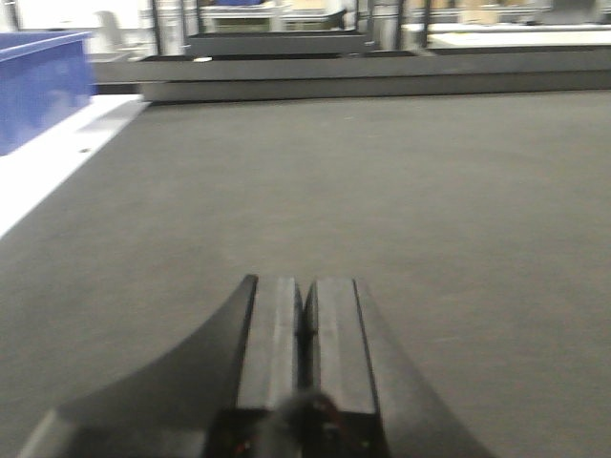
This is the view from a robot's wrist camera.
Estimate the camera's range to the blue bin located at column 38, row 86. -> 869 mm
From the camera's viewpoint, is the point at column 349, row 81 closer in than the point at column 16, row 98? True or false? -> false
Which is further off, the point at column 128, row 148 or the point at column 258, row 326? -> the point at column 128, row 148
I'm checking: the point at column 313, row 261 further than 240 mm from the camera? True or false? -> true
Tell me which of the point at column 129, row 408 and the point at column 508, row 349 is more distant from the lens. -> the point at column 508, row 349
